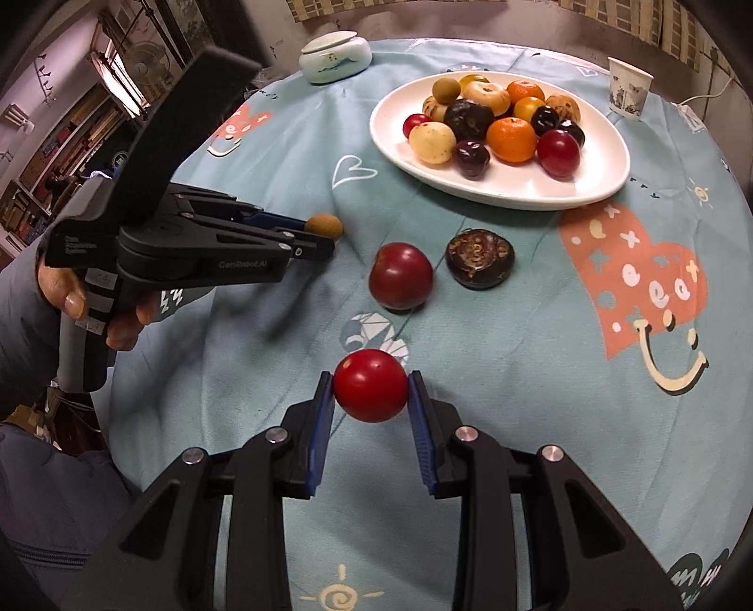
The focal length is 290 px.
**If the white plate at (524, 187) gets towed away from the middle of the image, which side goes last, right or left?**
Left.

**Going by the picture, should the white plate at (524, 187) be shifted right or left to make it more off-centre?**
Right.

